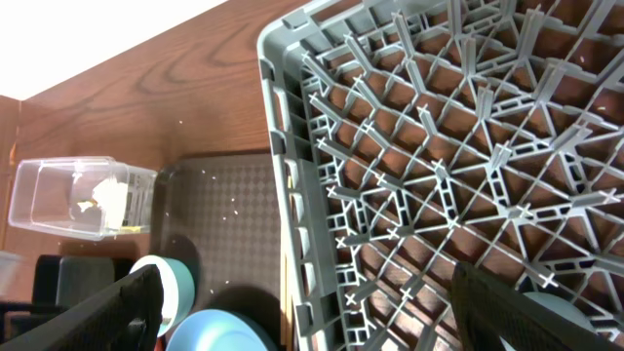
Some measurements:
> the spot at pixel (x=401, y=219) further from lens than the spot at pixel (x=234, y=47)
no
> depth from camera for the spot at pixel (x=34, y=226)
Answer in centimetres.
I'd say 61.2 centimeters.
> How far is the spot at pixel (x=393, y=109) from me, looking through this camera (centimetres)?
Looks like 38.5 centimeters.
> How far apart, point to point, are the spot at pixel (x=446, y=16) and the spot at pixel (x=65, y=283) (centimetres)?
About 84.5 centimeters, straight-line.
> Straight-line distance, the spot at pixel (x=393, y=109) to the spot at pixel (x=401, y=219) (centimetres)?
It's about 13.3 centimeters.
